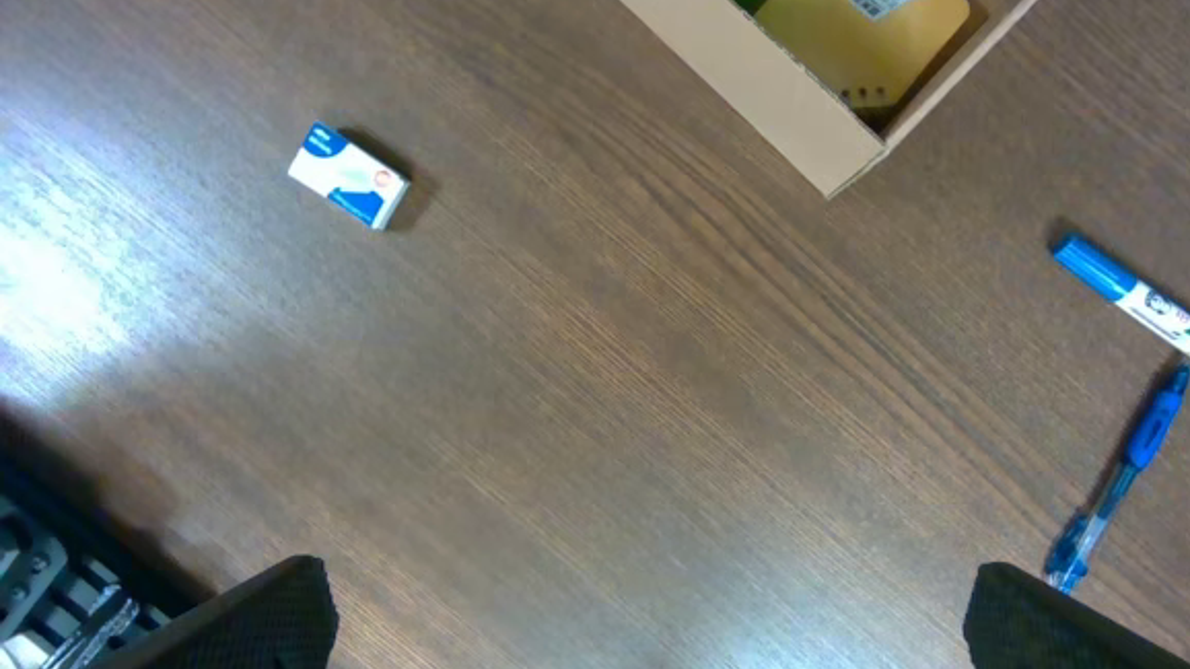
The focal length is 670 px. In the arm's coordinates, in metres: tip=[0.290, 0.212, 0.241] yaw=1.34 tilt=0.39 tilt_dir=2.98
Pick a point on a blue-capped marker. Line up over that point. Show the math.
Blue-capped marker: pixel (1100, 272)
Going straight down, the gripper lands at: (670, 393)
Gap right in the image ≈ 0.207 m
Gap up in the image ≈ 0.062 m
Image right, in the arm's axes = (cos(yaw), sin(yaw)) = (cos(1.34), sin(1.34)) = (0.229, 0.973)
Image up, in the arm's axes = (-sin(yaw), cos(yaw)) = (-0.973, 0.229)
Move = gap right * image right + gap up * image up = 0.207 * (0.229, 0.973) + 0.062 * (-0.973, 0.229) = (-0.013, 0.216) m
Target = tip + move = (0.290, 0.212) + (-0.013, 0.216) = (0.277, 0.428) m
Distance to move = sqrt((-0.013)^2 + 0.216^2) = 0.216 m
Lined up before moving (within 0.02 m)? 0.216 >= 0.02, so no
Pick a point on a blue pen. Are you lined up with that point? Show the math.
Blue pen: pixel (1073, 550)
Going straight down, the gripper lands at: (670, 393)
Gap right in the image ≈ 0.205 m
Gap up in the image ≈ -0.078 m
Image right, in the arm's axes = (cos(yaw), sin(yaw)) = (cos(1.34), sin(1.34)) = (0.229, 0.973)
Image up, in the arm's axes = (-sin(yaw), cos(yaw)) = (-0.973, 0.229)
Move = gap right * image right + gap up * image up = 0.205 * (0.229, 0.973) + (-0.078) * (-0.973, 0.229) = (0.123, 0.182) m
Target = tip + move = (0.290, 0.212) + (0.123, 0.182) = (0.413, 0.394) m
Distance to move = sqrt(0.123^2 + 0.182^2) = 0.220 m
Lined up (within 0.02 m)? 0.220 >= 0.02, so no
